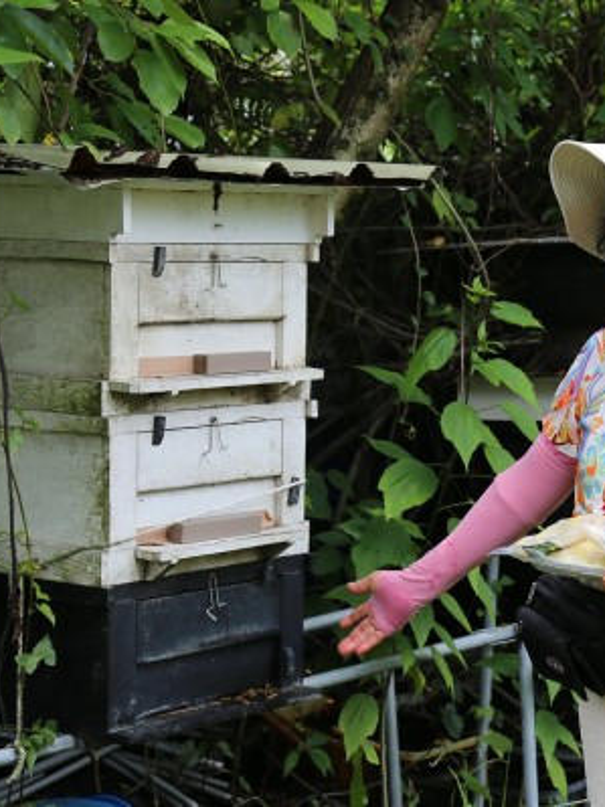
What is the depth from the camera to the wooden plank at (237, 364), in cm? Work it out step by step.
Edge pixels: (193, 365), (272, 361)
Physical span parallel to the image plane ≈ 13.7 cm
Span in the image = √((272 − 193)² + (365 − 361)²) = 79 px
Focal length ≈ 1850 px
Depth = focal length × physical span / span in the image = 1850 × 13.7 / 79 = 320.8 cm
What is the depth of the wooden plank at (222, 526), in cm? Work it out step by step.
Edge pixels: (165, 534), (266, 518)
Physical span parallel to the image plane ≈ 17.5 cm
Span in the image = √((266 − 165)² + (534 − 518)²) = 102 px
Depth = focal length × physical span / span in the image = 1850 × 17.5 / 102 = 317.4 cm
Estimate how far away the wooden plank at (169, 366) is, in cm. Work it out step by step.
Edge pixels: (137, 367), (194, 365)
Physical span parallel to the image plane ≈ 9.4 cm
Span in the image = √((194 − 137)² + (367 − 365)²) = 57 px
Depth = focal length × physical span / span in the image = 1850 × 9.4 / 57 = 305.1 cm
